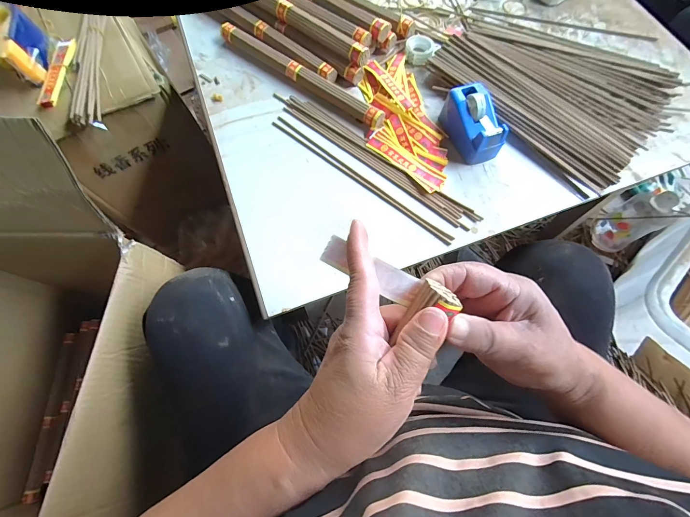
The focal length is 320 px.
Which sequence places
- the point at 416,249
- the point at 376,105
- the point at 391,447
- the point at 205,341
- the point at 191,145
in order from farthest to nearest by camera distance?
1. the point at 191,145
2. the point at 376,105
3. the point at 416,249
4. the point at 205,341
5. the point at 391,447

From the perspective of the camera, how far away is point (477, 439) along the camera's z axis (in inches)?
7.47

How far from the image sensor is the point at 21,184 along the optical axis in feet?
1.230

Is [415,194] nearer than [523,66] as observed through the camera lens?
Yes

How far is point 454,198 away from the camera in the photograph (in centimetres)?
43.8

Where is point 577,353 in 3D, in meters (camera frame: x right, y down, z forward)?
(0.150, 0.061, 0.206)

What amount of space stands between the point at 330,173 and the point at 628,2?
646mm

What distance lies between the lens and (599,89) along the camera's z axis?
48.5cm

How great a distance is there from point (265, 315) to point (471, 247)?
0.666 meters

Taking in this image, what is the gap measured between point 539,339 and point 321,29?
0.540 m

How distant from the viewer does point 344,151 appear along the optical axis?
464mm

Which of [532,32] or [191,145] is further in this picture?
[191,145]

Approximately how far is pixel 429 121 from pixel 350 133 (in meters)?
0.121

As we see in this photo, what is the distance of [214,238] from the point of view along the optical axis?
2.569ft

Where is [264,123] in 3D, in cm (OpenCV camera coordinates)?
(-12.3, -20.6, 48.7)

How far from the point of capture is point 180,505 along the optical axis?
0.184 meters

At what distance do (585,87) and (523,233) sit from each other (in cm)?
46.5

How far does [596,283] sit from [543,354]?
10.24 inches

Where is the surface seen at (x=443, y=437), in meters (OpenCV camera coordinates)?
(0.059, 0.106, 0.189)

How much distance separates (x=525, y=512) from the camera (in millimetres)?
156

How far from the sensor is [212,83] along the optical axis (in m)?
0.514

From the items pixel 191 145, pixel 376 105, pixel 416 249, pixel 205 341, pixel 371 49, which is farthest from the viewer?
pixel 191 145

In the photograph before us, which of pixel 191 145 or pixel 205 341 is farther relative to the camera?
pixel 191 145
